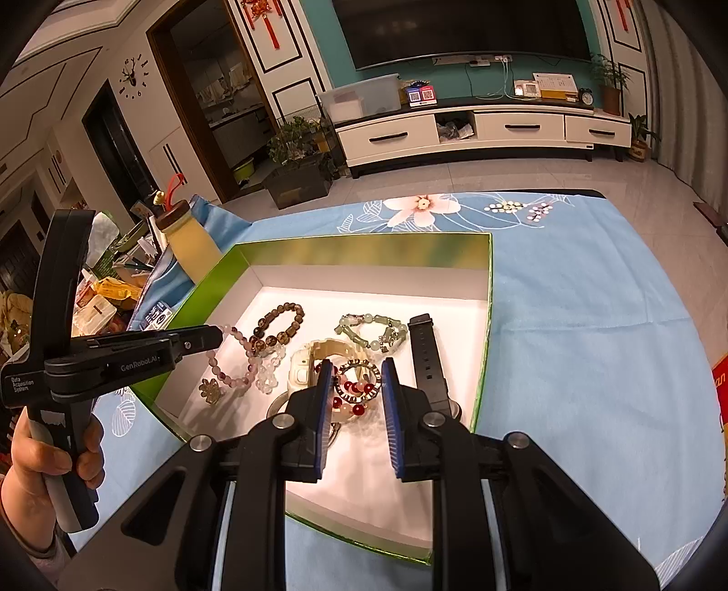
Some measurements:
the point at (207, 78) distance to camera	2604 mm
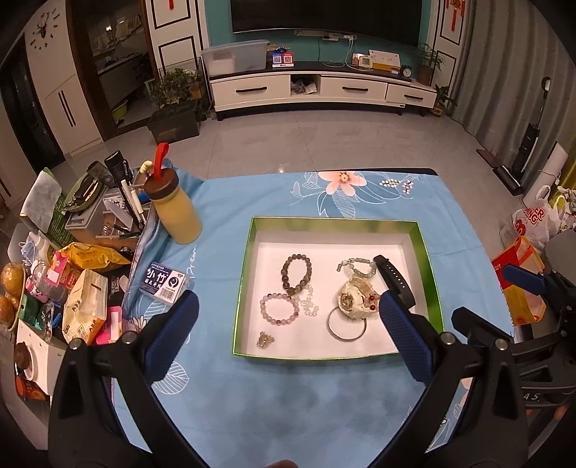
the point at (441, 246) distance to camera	380 mm
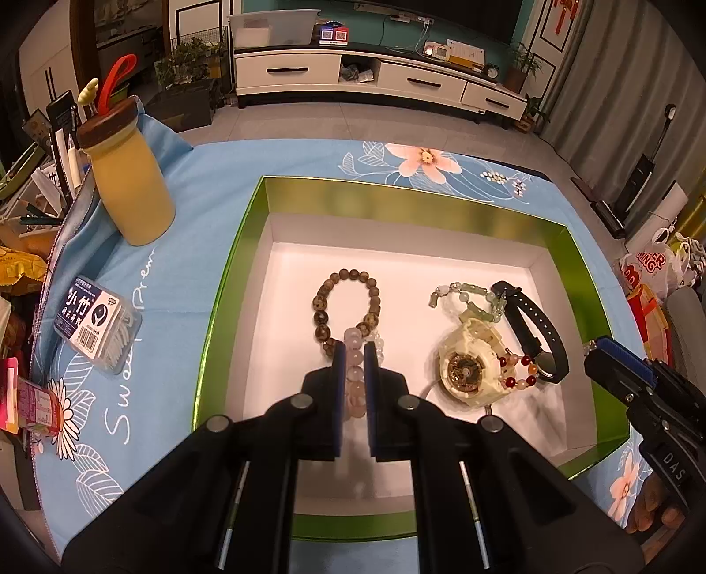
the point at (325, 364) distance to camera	180 mm
